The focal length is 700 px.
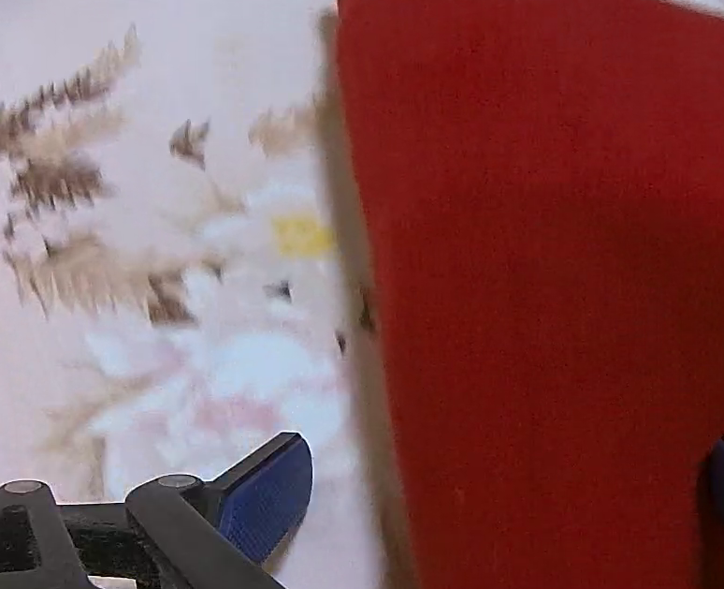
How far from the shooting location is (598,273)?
141 millimetres

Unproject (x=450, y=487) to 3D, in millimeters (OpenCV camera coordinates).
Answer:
(15, 35, 123)

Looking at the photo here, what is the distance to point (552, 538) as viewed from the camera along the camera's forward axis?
11.8 cm

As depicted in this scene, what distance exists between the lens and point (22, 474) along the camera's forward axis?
6.31 inches

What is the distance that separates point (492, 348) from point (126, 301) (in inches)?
4.49

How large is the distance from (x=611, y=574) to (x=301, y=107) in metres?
0.195

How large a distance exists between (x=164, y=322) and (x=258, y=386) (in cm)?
3.5

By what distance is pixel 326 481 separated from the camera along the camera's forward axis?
0.538 ft

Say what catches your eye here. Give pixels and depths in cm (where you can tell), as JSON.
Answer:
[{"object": "red garment", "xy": [606, 210]}, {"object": "floral sheet", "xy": [44, 154], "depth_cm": 23.7}]

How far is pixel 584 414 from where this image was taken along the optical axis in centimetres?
12.8

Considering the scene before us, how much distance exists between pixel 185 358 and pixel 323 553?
0.213 ft

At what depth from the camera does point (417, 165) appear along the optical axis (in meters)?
0.156

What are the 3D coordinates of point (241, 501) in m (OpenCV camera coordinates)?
(-0.022, 0.035, 0.117)

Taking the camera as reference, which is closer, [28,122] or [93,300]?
[93,300]

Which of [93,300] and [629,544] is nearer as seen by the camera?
[629,544]

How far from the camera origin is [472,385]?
0.130 meters

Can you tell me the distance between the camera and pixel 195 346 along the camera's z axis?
7.38 inches

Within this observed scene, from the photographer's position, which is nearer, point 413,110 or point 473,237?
point 473,237
